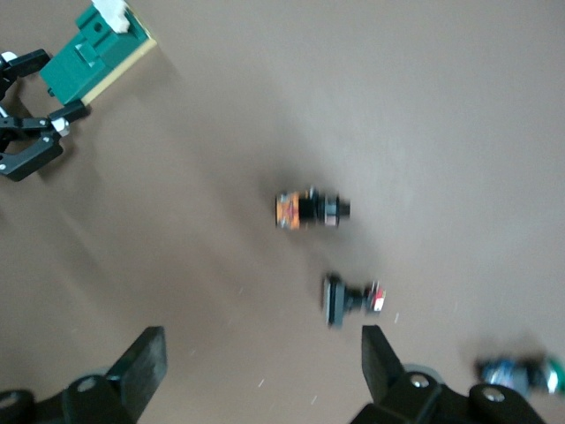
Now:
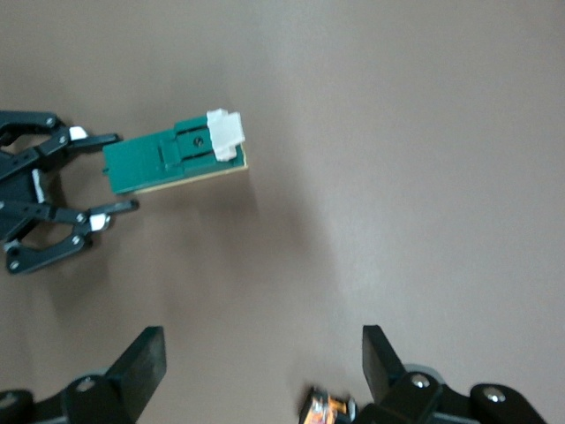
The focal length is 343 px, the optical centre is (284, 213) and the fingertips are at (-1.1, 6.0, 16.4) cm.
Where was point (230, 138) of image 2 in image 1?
[114, 7]
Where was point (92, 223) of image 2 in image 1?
[54, 125]
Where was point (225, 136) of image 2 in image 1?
[111, 8]
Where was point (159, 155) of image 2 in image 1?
[79, 57]
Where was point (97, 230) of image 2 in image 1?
[64, 135]
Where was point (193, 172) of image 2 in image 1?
[110, 57]
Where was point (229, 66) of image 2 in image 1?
out of view
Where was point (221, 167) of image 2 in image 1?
[130, 45]
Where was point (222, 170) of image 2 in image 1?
[135, 52]
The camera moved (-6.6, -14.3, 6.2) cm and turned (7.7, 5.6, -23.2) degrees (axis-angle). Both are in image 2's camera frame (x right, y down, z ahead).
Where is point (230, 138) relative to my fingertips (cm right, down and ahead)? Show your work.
Same point in image 1: (114, 7)
Lens distortion: small
With the camera's turn undone = (114, 7) rotated by (-7.7, -5.6, 23.2) degrees = (171, 5)
Disparity in y = 5 − 138 = -133 px
Pixels from centre = 5 − 213 = -208 px
Depth = (focal length × move down − pixels from centre × move ahead) ÷ disparity = (343 × (-14.3) − (-208) × 6.2) ÷ (-133) = (-4904.9 − (-1289.6)) ÷ (-133) = -3615.3 ÷ (-133) = 27.2 cm
Right of the camera = (x − centre x) × depth ÷ focal length = (230 − 284) × 27.2 ÷ 343 = -4.3 cm
Down from the camera = (y − centre y) × depth ÷ focal length = (138 − 213) × 27.2 ÷ 343 = -5.9 cm
Offset = (right, down, depth) − fingertips = (-4.3, -5.9, 27.2) − (-1.1, 6.0, 16.4) = (-3.2, -11.9, 10.8) cm
Is that point where the fingertips would close? no
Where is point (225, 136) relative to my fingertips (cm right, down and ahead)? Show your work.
Same point in image 1: (111, 8)
Lens distortion: small
With the camera's turn undone = (111, 8) rotated by (-7.7, -5.6, 23.2) degrees = (168, 4)
Disparity in y = 4 − 136 = -132 px
Pixels from centre = 4 − 213 = -209 px
Depth = (focal length × move down − pixels from centre × move ahead) ÷ disparity = (343 × (-14.3) − (-209) × 6.2) ÷ (-132) = (-4904.9 − (-1295.8)) ÷ (-132) = -3609.1 ÷ (-132) = 27.3 cm
Right of the camera = (x − centre x) × depth ÷ focal length = (225 − 284) × 27.3 ÷ 343 = -4.7 cm
Down from the camera = (y − centre y) × depth ÷ focal length = (136 − 213) × 27.3 ÷ 343 = -6.1 cm
Offset = (right, down, depth) − fingertips = (-4.7, -6.1, 27.3) − (-1.1, 6.0, 16.4) = (-3.6, -12.1, 10.9) cm
Is that point where the fingertips would close? no
